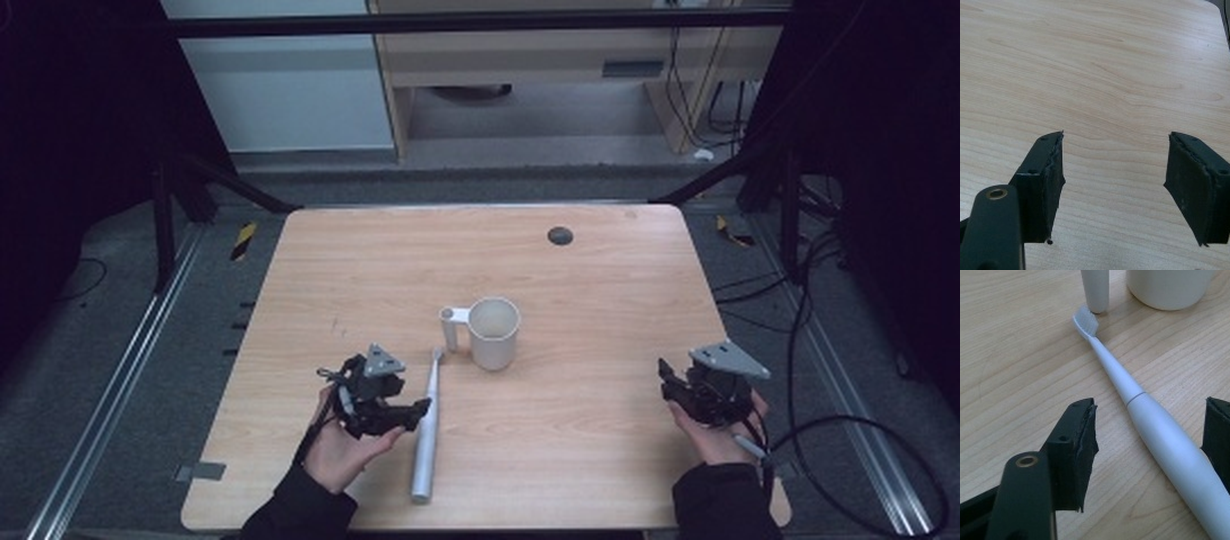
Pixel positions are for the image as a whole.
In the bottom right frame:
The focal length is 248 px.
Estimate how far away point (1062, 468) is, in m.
0.072
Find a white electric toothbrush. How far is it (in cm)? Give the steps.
Pixel: (1168, 455)
Opposite edges: (1145, 446), (1175, 423)
Size in the image = √((1175 − 1145)² + (446 − 423)²) = 38 px
True size ≈ 2.3 cm
Depth = focal length × true size ÷ size in the image = 248 × 2.3 ÷ 38 = 15.0 cm
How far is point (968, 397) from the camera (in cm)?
16.7
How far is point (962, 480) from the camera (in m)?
0.147
